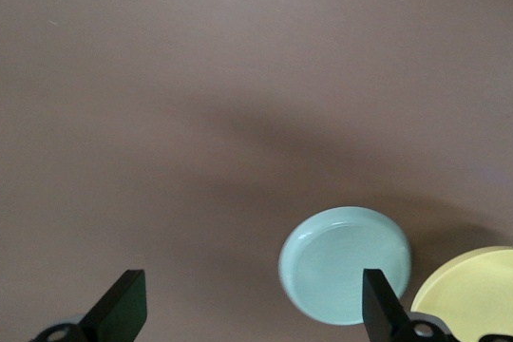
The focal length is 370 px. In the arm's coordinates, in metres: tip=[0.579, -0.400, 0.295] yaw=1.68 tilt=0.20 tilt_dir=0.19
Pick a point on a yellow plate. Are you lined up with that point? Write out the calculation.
Yellow plate: at (495, 290)
Going straight down, the gripper lands at: (264, 118)
Offset right in the picture ≈ 0.291 m
Offset up in the picture ≈ -0.221 m
Picture right, in the arm's axes = (cos(yaw), sin(yaw)) = (cos(1.68), sin(1.68)) = (-0.109, 0.994)
Picture up, in the arm's axes = (-sin(yaw), cos(yaw)) = (-0.994, -0.109)
Move = offset right · picture right + offset up · picture up = 0.291 · (-0.109, 0.994) + (-0.221) · (-0.994, -0.109) = (0.188, 0.313) m
Target = tip + move = (0.579, -0.400) + (0.188, 0.313) = (0.767, -0.087) m
Length of the move = √(0.188² + 0.313²) = 0.365 m
Lined up (within 0.02 m)? 0.365 ≥ 0.02, so no
